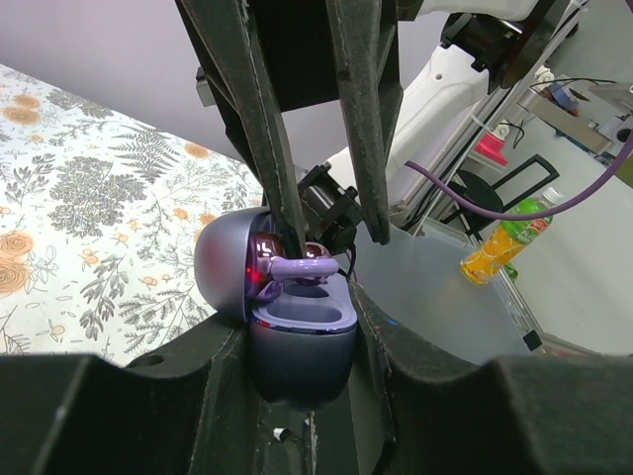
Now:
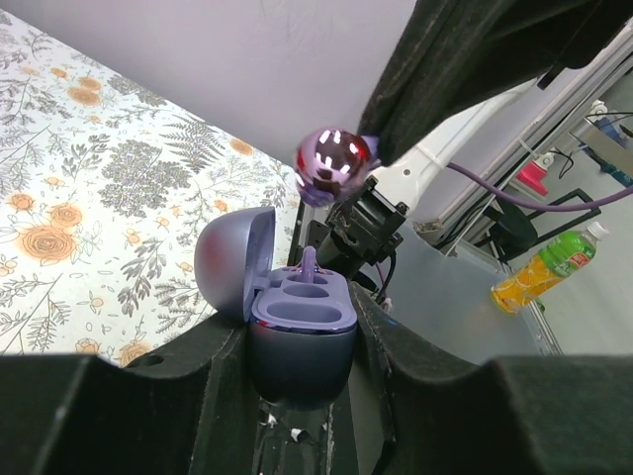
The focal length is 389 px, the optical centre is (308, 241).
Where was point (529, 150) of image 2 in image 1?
[481, 125]
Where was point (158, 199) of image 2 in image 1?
[114, 215]
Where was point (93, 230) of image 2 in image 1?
[46, 255]
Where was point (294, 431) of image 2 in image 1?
[276, 431]
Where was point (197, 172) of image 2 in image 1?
[152, 182]
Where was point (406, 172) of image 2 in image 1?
hidden
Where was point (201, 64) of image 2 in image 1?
[144, 70]
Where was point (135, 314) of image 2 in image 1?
[101, 336]
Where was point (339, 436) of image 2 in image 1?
[322, 429]
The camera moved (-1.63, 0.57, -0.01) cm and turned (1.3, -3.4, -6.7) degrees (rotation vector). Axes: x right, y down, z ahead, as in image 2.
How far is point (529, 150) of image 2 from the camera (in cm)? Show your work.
In image 1: (481, 125)
Lens distortion: small
Corrected for the turn = (481, 125) rotated by (-1.3, 3.4, 6.7) degrees = (521, 154)
Shift in x = 521 - 529 = -8 px, too small to triangulate
Depth: about 66.5 cm
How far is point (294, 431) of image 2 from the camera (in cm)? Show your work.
In image 1: (276, 431)
Lens distortion: small
Corrected for the turn = (276, 431) rotated by (-1.3, 3.4, 6.7) degrees = (276, 437)
Shift in x = 276 - 294 = -18 px
Pixels from centre = 276 - 308 = -32 px
Depth = (focal length * move right - pixels from centre * move ahead) / shift = (389 * (-1.63) - (-32) * (-0.01)) / (-18) = (-634.07 - 0.32) / (-18) = -634.39 / (-18) = 35.2 cm
